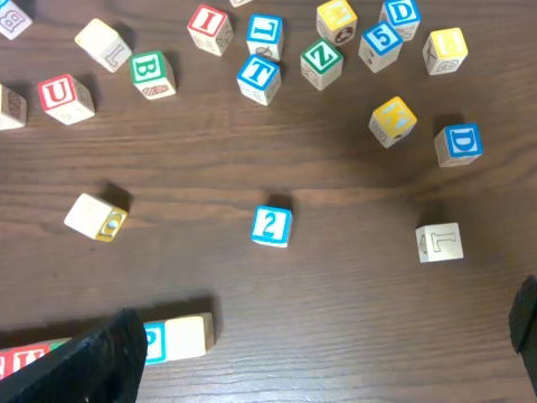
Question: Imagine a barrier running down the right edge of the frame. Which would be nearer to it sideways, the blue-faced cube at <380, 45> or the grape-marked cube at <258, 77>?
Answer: the blue-faced cube

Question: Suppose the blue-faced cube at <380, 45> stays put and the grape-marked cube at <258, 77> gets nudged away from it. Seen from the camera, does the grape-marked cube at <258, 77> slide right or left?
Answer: left

